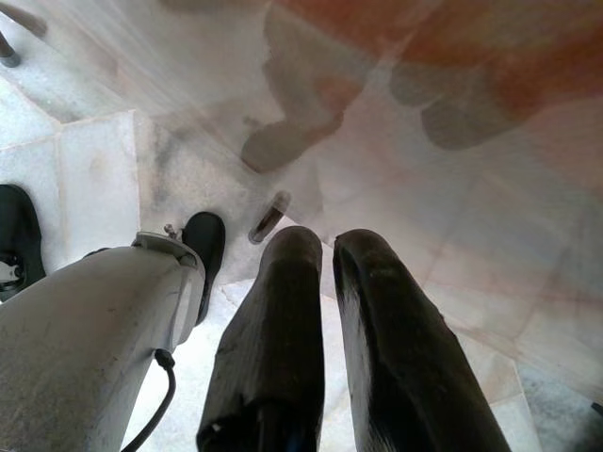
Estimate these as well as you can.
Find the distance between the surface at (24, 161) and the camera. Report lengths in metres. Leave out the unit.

0.62

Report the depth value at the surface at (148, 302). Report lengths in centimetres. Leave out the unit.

22

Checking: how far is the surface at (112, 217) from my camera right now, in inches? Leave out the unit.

25

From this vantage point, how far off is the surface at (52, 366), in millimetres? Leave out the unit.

145

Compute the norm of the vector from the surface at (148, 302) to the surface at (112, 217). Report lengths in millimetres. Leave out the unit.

486

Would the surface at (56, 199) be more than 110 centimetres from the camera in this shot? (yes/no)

no

